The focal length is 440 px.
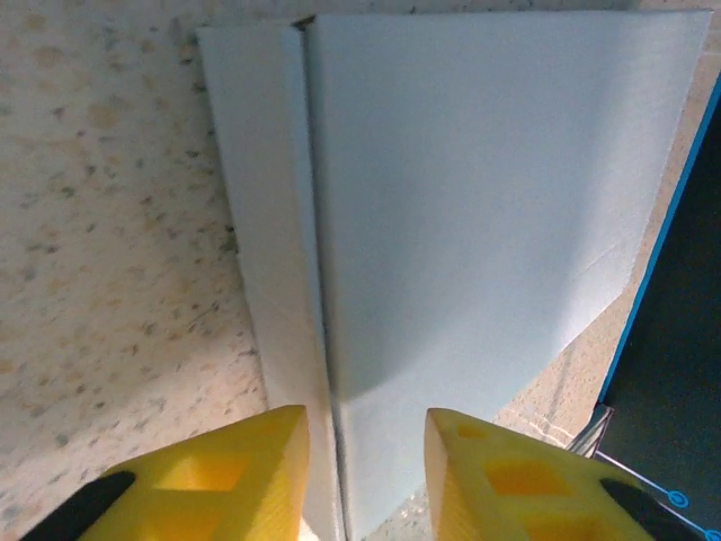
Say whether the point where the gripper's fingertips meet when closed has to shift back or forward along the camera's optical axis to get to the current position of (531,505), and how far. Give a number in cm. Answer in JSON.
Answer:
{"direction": "back", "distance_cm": 3.6}

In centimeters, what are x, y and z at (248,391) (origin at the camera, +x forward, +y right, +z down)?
(11.6, -3.0, 3.2)

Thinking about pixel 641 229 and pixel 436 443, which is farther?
pixel 641 229

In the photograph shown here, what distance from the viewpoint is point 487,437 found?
7.5 cm

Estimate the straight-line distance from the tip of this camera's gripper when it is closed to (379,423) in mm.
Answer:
13

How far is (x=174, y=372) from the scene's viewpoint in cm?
9.9

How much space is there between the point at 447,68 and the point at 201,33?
44mm

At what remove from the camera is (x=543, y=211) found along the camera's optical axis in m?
0.127

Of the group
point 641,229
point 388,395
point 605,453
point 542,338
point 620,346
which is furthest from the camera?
point 605,453

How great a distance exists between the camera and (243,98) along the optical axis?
0.235ft

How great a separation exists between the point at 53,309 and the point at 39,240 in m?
0.013

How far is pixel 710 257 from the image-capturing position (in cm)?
41.2

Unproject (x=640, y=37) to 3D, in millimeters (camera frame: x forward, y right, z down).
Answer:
(133, 86, -71)

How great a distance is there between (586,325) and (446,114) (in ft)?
0.540

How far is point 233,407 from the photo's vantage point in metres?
0.115

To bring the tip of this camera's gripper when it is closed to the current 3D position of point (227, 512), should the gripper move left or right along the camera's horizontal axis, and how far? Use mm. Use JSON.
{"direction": "left", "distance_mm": 18}

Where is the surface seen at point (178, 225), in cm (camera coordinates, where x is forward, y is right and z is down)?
(8.8, -3.7, -0.9)

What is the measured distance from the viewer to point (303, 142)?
0.219ft

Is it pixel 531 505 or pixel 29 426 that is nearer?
pixel 531 505

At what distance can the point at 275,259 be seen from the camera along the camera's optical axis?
84 mm

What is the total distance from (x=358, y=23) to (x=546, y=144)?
0.071 metres

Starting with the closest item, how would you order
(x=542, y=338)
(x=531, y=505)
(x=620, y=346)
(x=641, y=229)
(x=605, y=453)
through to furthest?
(x=531, y=505) < (x=542, y=338) < (x=641, y=229) < (x=620, y=346) < (x=605, y=453)

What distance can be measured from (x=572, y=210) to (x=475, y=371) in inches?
2.44

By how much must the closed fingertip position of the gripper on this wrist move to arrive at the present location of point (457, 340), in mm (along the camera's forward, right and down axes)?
(25, 25, -15)

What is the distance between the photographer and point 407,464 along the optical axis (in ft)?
0.407

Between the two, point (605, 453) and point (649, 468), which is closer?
point (649, 468)

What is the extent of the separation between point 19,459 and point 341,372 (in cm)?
6.3
